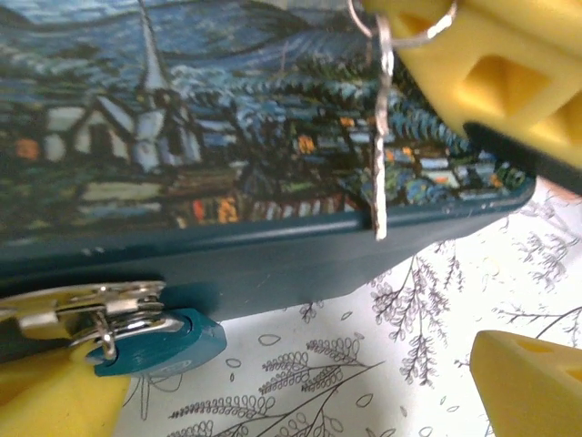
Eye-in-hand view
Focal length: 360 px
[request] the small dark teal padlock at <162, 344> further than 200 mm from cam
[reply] nope
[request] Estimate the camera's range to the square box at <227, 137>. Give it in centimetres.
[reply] 5.3 cm
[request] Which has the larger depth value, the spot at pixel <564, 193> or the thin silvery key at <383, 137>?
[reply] the spot at pixel <564, 193>
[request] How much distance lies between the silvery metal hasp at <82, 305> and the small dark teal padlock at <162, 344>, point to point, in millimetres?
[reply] 23 mm
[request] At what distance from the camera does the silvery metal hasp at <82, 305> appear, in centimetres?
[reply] 5.6 cm
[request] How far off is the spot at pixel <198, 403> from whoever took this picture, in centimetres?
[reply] 10.1 cm
